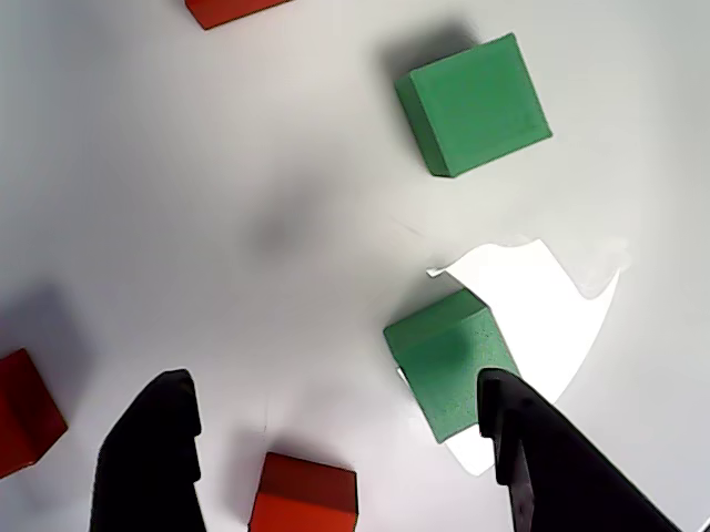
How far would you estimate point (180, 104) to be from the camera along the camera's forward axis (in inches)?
4.42

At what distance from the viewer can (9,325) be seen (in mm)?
108

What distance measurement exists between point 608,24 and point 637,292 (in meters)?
0.064

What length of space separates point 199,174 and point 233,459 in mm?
60

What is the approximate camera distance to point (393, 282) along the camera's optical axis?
123mm

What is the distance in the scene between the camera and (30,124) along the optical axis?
10.6 cm

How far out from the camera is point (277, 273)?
0.390 ft

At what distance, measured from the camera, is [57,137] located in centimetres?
10.8

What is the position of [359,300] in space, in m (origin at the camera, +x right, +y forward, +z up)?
(-0.008, 0.122, -0.008)

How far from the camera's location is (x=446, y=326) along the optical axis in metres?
0.114

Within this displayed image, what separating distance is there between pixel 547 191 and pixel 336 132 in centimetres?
4.6

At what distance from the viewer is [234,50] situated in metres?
0.113

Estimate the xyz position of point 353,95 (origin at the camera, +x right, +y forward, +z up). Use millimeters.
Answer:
(-9, 118, 33)

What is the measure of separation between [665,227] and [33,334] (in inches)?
5.82

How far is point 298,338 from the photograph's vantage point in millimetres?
121

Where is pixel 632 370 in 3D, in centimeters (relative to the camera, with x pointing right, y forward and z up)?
(5.6, 13.6, -2.6)

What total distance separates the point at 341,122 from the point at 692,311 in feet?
0.318

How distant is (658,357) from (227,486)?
10.6 centimetres
